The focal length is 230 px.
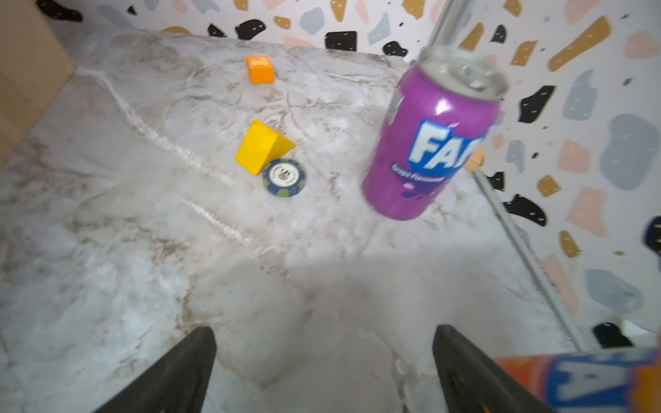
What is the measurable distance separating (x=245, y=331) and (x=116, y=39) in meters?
0.386

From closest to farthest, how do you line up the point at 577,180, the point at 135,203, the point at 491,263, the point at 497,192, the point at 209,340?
the point at 209,340, the point at 135,203, the point at 491,263, the point at 577,180, the point at 497,192

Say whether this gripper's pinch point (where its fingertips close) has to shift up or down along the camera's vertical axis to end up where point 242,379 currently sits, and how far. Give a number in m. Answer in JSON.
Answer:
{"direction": "down", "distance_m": 0.045}

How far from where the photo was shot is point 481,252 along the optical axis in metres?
0.211

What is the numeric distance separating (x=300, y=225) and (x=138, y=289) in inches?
4.61

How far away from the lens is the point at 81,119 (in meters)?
0.221

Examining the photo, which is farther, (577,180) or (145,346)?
(577,180)

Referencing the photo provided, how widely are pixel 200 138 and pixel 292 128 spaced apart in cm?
9.3

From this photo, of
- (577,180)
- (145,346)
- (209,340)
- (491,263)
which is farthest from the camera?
(577,180)

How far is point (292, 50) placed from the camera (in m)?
0.357

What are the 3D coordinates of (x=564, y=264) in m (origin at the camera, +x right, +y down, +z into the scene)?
(0.257, 0.059, 0.249)

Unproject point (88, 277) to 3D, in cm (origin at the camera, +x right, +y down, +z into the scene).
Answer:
(-15.5, 4.5, 15.1)

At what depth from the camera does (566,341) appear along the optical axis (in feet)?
0.591

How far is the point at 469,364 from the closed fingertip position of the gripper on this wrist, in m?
0.050

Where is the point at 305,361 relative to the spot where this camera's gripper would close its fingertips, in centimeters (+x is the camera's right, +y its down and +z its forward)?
(-1.4, 4.1, 5.1)

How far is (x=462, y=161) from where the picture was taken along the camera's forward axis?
150 mm

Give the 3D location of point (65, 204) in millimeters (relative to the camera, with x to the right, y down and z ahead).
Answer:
(-196, 0, 175)

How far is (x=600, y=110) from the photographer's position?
220mm

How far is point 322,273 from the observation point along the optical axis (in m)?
0.178

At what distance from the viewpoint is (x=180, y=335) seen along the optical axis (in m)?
0.143

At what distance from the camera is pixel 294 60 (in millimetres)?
345

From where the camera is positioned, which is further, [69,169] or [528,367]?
[69,169]

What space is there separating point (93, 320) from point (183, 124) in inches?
6.84

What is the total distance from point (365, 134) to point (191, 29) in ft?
1.031

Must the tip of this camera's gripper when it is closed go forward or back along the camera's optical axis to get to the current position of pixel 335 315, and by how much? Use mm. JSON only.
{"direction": "forward", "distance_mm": 68}

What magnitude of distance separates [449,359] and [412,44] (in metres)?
0.468

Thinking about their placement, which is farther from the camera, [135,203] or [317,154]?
[317,154]
